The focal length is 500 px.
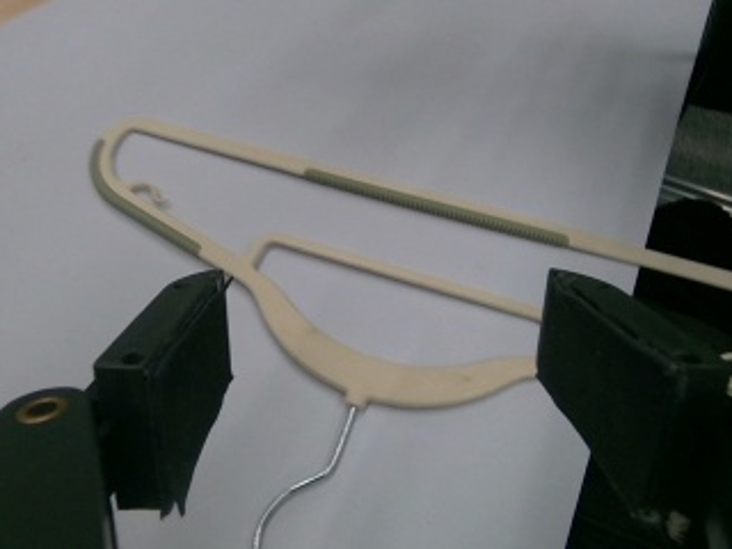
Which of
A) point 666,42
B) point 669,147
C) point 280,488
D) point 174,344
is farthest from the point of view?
point 666,42

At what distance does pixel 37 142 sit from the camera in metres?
0.299

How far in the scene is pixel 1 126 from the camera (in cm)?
30.7

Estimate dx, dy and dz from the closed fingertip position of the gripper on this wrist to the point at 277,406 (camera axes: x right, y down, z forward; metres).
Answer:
(-0.040, 0.049, 0.094)

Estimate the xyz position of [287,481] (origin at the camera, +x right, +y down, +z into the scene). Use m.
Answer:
(-0.031, 0.080, 0.188)

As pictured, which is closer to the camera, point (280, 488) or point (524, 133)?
point (280, 488)

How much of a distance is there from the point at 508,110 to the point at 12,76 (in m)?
0.355

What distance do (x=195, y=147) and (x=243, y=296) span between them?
121mm

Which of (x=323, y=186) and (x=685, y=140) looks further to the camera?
(x=685, y=140)

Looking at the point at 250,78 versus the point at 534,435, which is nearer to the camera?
the point at 534,435

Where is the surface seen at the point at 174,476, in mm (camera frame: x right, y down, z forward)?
(-28, 30, 71)

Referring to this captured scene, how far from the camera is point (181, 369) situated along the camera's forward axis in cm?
7.5

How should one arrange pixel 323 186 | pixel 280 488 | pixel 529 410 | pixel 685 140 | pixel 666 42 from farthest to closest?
pixel 685 140, pixel 666 42, pixel 323 186, pixel 529 410, pixel 280 488

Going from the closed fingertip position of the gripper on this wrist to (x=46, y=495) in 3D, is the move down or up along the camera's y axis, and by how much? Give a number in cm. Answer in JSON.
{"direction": "down", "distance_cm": 1.7}

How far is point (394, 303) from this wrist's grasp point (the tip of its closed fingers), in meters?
0.129

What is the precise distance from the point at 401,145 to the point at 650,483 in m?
0.266

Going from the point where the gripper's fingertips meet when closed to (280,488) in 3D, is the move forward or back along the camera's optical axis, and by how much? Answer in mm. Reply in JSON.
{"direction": "forward", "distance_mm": 74}

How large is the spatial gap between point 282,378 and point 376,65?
25.6 centimetres

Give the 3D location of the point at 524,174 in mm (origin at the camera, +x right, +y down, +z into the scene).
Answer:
(94, -59, 301)

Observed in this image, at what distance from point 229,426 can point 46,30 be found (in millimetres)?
376

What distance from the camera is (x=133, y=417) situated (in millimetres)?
66

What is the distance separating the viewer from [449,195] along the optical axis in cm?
28.7

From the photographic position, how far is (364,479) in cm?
19.1

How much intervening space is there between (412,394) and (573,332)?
0.127 meters

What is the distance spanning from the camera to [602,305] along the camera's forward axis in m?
0.086

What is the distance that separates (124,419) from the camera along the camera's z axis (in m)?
0.067

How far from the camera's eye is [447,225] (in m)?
0.274
